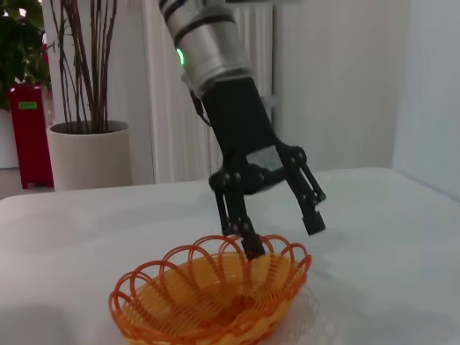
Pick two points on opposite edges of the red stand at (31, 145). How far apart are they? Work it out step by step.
True span ≈ 53.0 cm
Edges: (24, 83), (37, 186)
Apparent span = √((37 - 24)² + (186 - 83)²) = 104 px
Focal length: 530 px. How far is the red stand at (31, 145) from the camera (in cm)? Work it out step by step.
Distance = focal length × true span / apparent span = 530 × 53.0 / 104 = 270.1 cm
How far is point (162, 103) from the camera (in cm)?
192.0
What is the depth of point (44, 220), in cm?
64.9
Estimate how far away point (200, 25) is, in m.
0.41
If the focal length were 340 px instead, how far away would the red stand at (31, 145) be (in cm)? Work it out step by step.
Distance = focal length × true span / apparent span = 340 × 53.0 / 104 = 173.3 cm
